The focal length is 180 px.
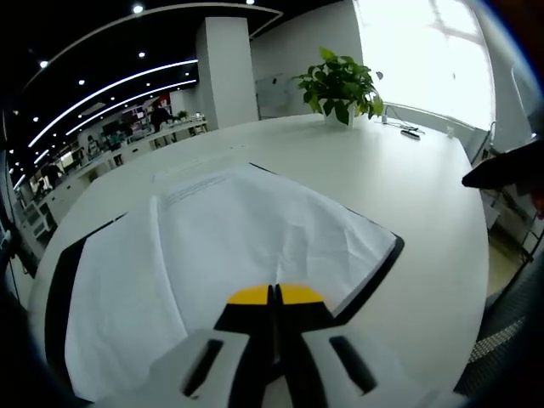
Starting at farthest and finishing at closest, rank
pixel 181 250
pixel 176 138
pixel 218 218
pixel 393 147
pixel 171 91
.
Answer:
pixel 171 91 → pixel 176 138 → pixel 393 147 → pixel 218 218 → pixel 181 250

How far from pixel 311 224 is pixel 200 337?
0.137m

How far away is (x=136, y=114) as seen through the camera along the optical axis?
3255mm

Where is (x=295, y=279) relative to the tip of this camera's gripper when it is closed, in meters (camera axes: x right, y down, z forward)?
(0.012, -0.005, 0.004)

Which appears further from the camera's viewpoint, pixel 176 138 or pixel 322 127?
pixel 176 138

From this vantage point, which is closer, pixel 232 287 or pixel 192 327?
pixel 192 327

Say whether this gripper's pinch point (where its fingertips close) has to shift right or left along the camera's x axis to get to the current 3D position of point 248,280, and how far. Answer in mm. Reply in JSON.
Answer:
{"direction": "left", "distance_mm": 22}

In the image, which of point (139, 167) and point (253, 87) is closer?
point (139, 167)

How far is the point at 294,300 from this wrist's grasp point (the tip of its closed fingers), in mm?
35

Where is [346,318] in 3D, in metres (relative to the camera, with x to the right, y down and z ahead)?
(0.051, 0.080, 0.099)

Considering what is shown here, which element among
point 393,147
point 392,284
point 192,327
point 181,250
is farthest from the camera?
point 393,147

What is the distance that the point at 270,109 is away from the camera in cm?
317.3

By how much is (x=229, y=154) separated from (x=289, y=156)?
0.168 m

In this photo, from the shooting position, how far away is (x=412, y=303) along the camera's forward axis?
0.305 feet

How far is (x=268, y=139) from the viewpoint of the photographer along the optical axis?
544mm

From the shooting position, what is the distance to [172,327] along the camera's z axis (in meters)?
0.089

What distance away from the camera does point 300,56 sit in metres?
2.184

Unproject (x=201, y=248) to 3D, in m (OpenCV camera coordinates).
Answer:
(-0.068, 0.042, 0.155)

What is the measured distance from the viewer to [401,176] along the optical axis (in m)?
0.269

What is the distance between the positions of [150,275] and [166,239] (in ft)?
0.163

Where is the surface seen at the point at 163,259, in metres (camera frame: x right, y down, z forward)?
(-0.108, 0.055, 0.145)

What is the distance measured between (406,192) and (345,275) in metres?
0.201

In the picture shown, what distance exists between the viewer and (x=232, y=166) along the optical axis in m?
0.368

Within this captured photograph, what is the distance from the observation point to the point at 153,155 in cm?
66.5

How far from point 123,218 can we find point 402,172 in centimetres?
52.3

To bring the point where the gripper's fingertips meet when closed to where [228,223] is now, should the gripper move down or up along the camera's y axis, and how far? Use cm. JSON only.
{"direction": "up", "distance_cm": 3.7}

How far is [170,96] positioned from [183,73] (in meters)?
0.981
